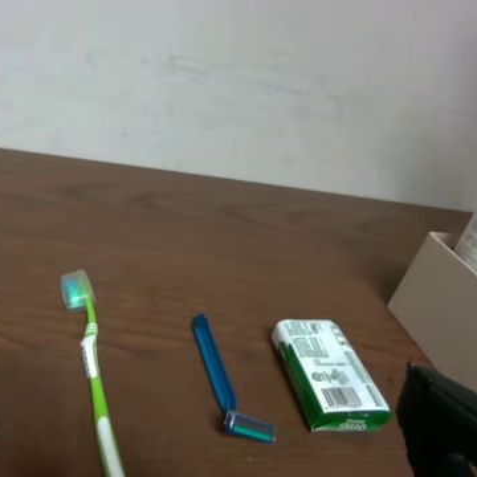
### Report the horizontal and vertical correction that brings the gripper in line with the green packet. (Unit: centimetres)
10 cm right, then 15 cm down

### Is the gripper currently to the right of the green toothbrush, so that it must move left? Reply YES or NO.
YES

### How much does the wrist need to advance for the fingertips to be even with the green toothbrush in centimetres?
22 cm

